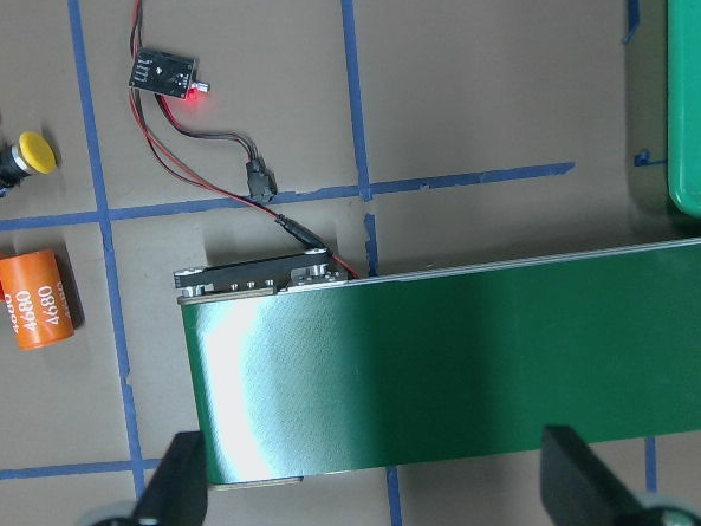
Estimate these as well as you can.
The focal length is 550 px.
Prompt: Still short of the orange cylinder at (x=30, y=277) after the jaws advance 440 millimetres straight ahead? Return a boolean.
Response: False

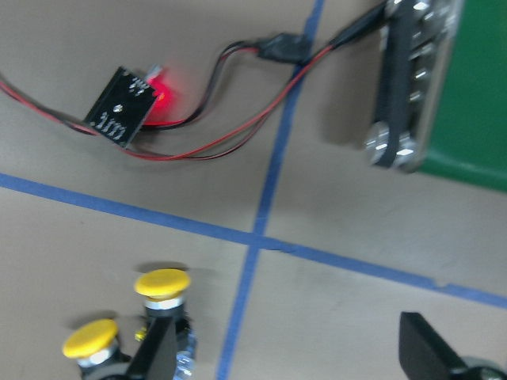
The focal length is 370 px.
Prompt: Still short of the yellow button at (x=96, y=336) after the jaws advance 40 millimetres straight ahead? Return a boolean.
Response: True

